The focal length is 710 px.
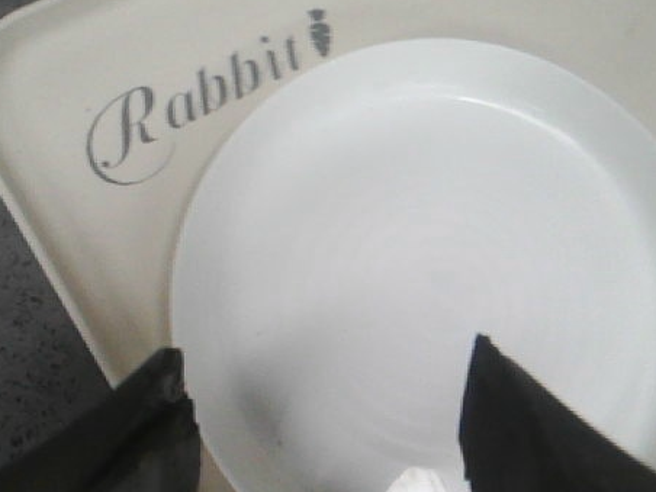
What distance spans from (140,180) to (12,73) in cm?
5.6

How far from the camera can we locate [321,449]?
0.225 metres

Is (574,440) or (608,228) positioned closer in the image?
(574,440)

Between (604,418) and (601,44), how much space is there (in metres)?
0.145

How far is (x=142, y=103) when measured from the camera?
24.7 cm

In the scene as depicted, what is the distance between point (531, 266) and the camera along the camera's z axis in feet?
0.816

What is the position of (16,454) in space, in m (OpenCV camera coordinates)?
(-0.093, 0.062, 0.217)

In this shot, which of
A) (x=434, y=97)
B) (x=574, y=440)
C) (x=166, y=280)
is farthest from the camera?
(x=434, y=97)

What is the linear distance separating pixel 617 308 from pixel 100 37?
0.204 meters

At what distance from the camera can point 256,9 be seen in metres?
0.262

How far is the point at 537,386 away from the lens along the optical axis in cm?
10.1

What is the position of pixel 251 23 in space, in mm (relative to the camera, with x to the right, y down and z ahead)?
(-28, -81, 260)

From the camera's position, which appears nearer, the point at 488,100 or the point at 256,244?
the point at 256,244

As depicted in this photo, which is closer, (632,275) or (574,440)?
(574,440)

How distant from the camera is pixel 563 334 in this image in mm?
244

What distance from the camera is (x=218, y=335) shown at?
225mm

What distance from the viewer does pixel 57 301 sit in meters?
0.229

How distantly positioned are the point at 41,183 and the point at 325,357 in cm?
10.9

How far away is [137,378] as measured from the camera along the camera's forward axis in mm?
103

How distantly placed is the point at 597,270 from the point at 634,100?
7.4cm

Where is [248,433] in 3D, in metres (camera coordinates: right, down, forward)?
(-0.025, 0.058, 0.224)

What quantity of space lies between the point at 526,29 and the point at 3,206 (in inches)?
7.91

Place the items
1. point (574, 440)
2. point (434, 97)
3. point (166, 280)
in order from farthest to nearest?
point (434, 97), point (166, 280), point (574, 440)
